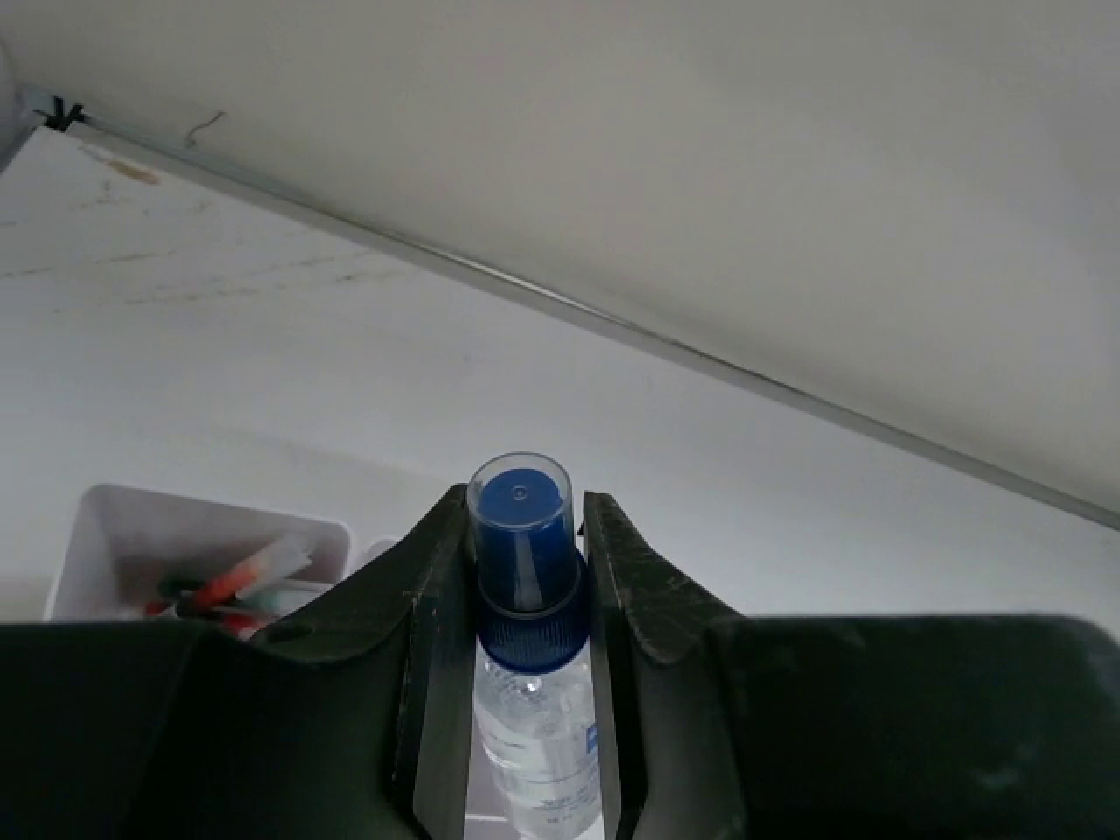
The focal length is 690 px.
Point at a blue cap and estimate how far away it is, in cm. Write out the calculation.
Position in the image: (518, 497)
Opposite edges: (520, 453), (539, 672)
Size in pixels = √((539 - 520)² + (672 - 453)²) = 220 px
Actual size ≈ 4.0 cm
Distance from the camera = focal length × actual size / size in pixels = 690 × 4.0 / 220 = 12.5 cm
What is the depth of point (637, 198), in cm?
46.2
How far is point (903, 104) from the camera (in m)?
0.38
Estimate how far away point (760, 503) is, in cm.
53.6
